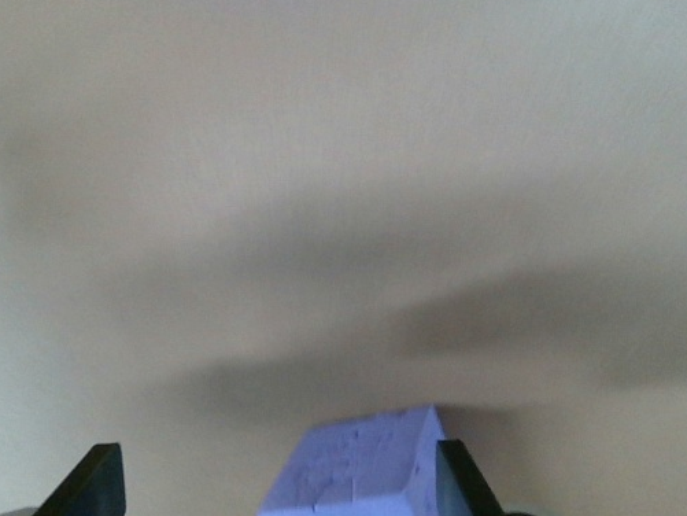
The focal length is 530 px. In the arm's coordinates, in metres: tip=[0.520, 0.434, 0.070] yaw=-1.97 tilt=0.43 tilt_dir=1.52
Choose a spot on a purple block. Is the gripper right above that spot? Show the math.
Purple block: at (347, 513)
Spot straight below the gripper: (355, 355)
Gap right in the picture ≈ 0.018 m
Gap up in the picture ≈ -0.027 m
Picture right, in the arm's axes = (cos(yaw), sin(yaw)) = (cos(-1.97), sin(-1.97)) = (-0.389, -0.921)
Picture up, in the arm's axes = (-sin(yaw), cos(yaw)) = (0.921, -0.389)
Move = gap right * picture right + gap up * picture up = 0.018 * (-0.389, -0.921) + (-0.027) * (0.921, -0.389) = (-0.032, -0.006) m
Goal = tip + move = (0.520, 0.434) + (-0.032, -0.006) = (0.488, 0.428) m
Distance to move = sqrt((-0.032)^2 + (-0.006)^2) = 0.033 m
Lined up (within 0.02 m)? 0.033 >= 0.02, so no
